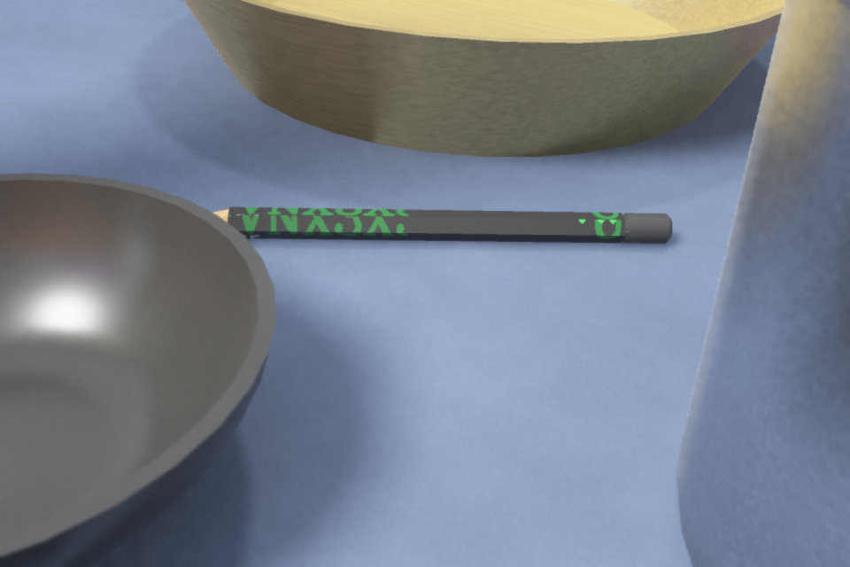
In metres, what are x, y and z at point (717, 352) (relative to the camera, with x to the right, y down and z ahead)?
(0.047, 0.011, 0.146)

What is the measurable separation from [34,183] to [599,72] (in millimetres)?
150

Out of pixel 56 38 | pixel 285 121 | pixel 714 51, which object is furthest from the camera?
pixel 56 38

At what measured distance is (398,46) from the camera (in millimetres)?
246

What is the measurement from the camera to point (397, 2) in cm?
40.0

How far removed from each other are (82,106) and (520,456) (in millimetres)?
205

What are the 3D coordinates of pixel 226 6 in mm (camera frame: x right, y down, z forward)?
(-58, -81, 267)

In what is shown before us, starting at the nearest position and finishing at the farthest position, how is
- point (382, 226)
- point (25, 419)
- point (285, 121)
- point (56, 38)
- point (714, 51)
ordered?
point (25, 419)
point (382, 226)
point (714, 51)
point (285, 121)
point (56, 38)

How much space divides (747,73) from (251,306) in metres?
0.266

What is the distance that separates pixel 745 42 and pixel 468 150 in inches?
3.51

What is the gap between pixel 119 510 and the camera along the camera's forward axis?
0.389 feet

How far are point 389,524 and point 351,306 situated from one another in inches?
2.61

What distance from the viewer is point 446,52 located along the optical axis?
9.62 inches

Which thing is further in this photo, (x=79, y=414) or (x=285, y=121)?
(x=285, y=121)

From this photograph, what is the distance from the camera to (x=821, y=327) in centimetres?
11.0

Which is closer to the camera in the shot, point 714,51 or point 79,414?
point 79,414

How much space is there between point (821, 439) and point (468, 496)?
0.070 metres

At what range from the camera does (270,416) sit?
0.181 metres

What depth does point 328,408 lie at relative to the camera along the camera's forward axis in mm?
183

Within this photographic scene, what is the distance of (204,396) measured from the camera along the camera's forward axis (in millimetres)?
166

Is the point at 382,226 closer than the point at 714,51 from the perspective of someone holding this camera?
Yes

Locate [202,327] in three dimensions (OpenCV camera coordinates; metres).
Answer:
(-0.043, 0.009, 0.177)

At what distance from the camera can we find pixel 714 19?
14.43 inches
